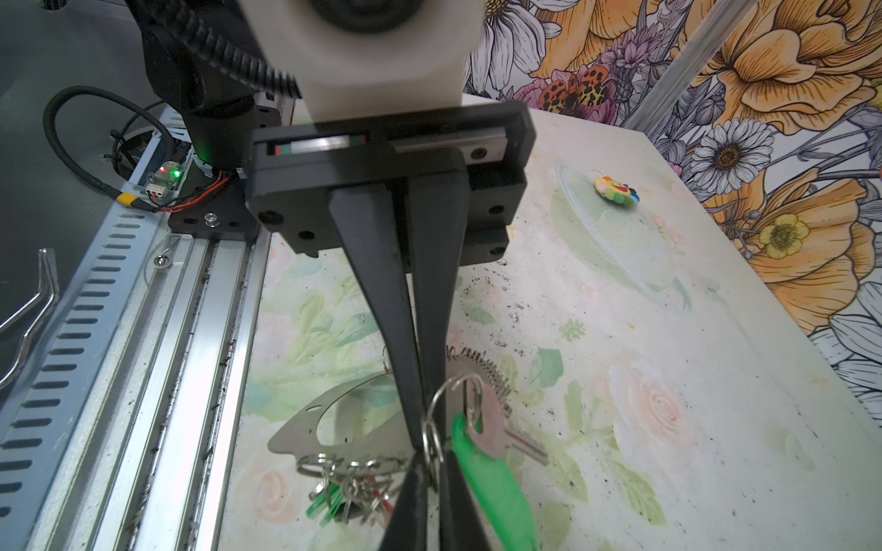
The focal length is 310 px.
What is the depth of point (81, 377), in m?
0.21
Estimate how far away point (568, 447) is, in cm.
26.5
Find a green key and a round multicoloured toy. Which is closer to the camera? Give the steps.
Green key: at (491, 480), depth ≈ 9.7 cm
Round multicoloured toy: at (613, 190), depth ≈ 47.6 cm
Depths: 9.7 < 47.6
Answer: green key
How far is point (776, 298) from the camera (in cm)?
47.2
